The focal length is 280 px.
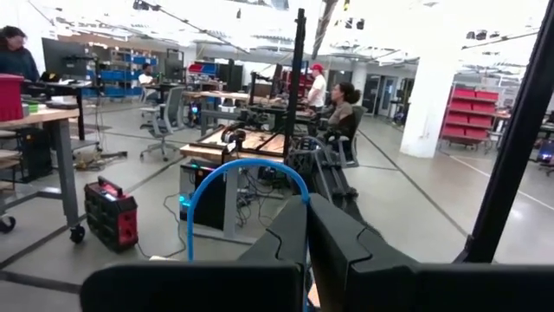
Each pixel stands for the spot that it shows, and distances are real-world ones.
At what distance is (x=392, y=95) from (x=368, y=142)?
43.47 inches

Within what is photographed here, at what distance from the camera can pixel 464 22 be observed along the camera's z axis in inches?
181.50

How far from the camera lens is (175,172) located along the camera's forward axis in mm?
3684

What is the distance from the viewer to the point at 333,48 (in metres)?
5.395

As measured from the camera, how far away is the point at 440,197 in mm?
3759

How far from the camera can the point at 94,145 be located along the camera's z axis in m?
4.205

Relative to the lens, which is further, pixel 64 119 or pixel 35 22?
pixel 35 22

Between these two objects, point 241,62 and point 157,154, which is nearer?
point 157,154

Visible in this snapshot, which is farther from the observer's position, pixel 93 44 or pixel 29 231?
pixel 93 44

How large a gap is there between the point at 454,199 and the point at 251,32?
14.026ft

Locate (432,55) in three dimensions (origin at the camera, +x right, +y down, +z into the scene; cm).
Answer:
(269.0, -180.6, 487.0)

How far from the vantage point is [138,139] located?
497.5 centimetres

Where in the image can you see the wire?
[248, 162]

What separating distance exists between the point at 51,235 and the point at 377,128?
571.7 centimetres

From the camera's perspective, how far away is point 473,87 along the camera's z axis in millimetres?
5530

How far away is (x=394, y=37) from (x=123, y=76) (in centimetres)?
514.1

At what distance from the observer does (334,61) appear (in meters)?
5.572

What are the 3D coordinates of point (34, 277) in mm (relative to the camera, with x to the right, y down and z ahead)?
(-1508, 736, 1712)
